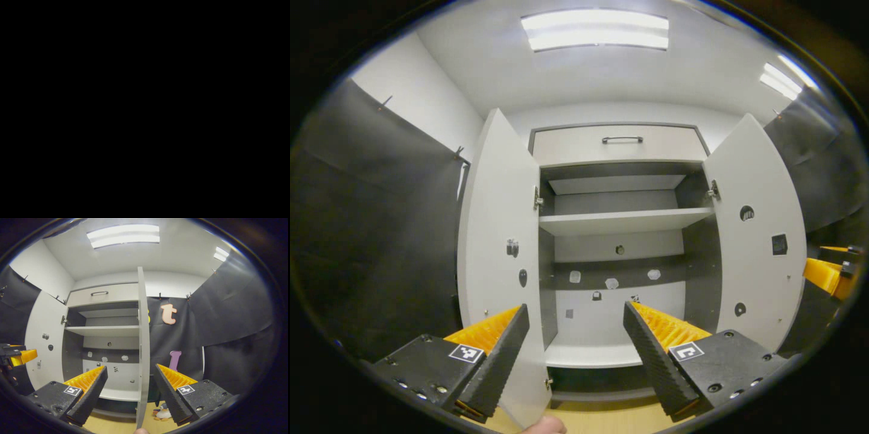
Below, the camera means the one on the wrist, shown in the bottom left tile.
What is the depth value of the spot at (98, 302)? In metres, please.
about 0.462 m
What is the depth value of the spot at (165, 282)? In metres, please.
about 1.790 m
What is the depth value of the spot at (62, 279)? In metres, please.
about 1.245 m
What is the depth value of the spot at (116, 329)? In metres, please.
about 0.442 m
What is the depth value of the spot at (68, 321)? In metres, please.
about 0.437 m
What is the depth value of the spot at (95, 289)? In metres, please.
about 0.498 m
